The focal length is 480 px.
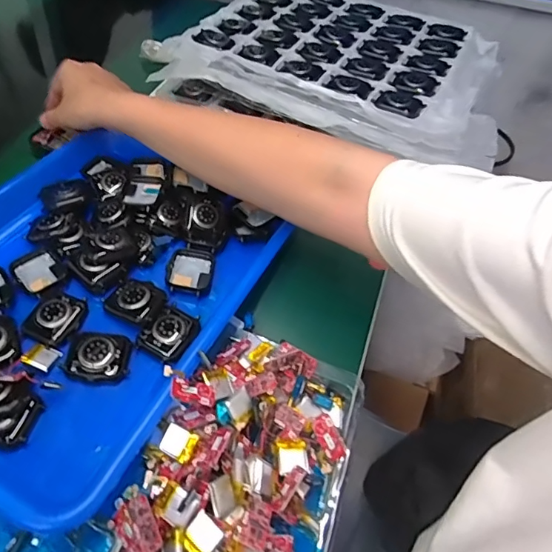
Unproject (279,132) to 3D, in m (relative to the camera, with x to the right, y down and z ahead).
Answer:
(0.001, -0.111, 0.360)

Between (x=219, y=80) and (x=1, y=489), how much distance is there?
1.301ft

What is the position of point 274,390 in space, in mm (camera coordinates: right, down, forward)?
(-3, 75, 328)

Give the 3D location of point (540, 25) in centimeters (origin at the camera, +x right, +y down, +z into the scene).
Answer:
(47.9, -46.2, 89.8)

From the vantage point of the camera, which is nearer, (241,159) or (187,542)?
(187,542)

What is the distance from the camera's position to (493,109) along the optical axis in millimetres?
1120

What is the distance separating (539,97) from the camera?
1065mm

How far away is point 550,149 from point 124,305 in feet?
3.891

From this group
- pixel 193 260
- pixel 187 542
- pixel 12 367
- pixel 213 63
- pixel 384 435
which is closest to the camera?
pixel 187 542

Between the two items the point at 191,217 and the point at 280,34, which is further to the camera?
the point at 280,34

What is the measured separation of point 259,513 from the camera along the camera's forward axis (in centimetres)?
28.1

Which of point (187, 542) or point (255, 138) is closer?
point (187, 542)

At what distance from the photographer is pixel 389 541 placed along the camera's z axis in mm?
420

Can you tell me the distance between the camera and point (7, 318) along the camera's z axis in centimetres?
33.3

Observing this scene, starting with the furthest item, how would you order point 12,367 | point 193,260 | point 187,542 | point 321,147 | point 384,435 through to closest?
point 384,435
point 193,260
point 321,147
point 12,367
point 187,542

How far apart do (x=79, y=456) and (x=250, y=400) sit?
112 millimetres

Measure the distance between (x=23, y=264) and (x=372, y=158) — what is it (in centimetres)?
28.4

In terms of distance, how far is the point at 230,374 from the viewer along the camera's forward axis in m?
0.335

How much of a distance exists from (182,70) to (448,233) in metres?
0.347

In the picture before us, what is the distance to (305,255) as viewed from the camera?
457 mm

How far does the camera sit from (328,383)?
361 mm

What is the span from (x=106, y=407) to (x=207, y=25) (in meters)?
0.422

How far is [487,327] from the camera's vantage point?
0.990 ft
